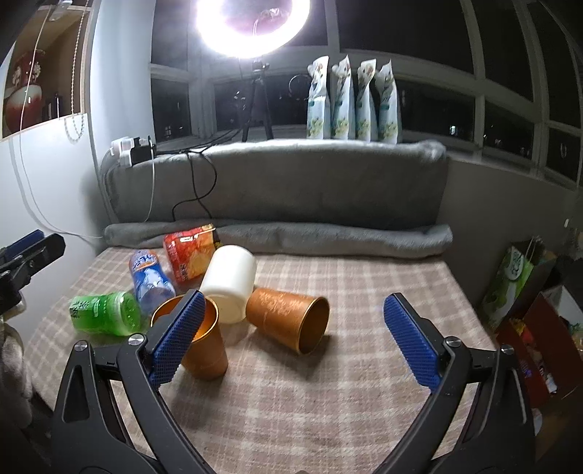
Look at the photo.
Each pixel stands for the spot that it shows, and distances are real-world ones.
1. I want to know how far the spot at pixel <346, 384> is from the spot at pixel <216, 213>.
40 cm
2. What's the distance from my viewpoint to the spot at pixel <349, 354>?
23 cm
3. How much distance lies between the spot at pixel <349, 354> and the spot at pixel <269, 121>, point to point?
47 cm
